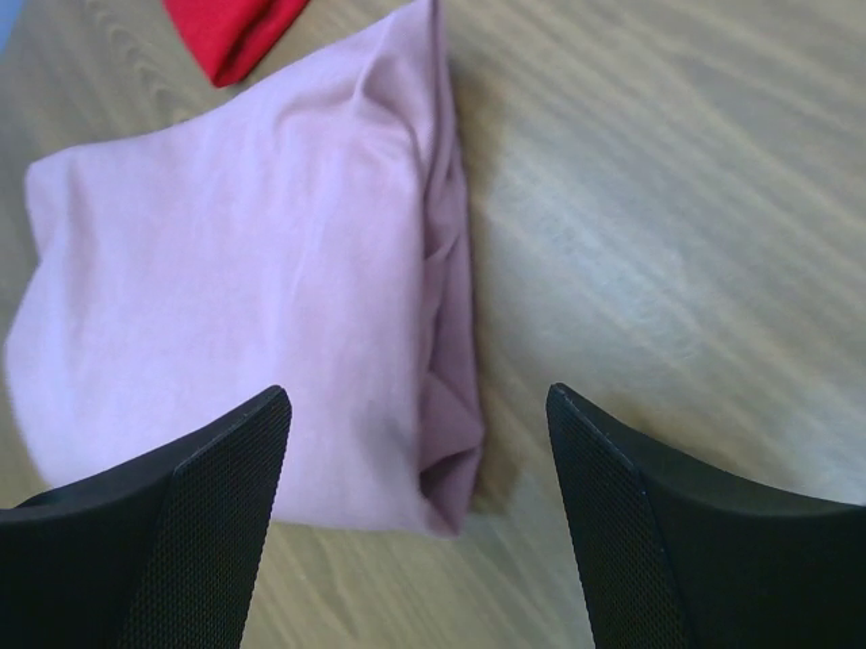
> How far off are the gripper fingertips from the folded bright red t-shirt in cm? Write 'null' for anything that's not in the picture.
22.4
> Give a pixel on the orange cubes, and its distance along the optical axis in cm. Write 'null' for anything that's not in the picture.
null
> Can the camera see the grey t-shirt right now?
no
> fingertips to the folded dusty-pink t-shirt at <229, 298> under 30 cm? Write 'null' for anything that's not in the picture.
yes
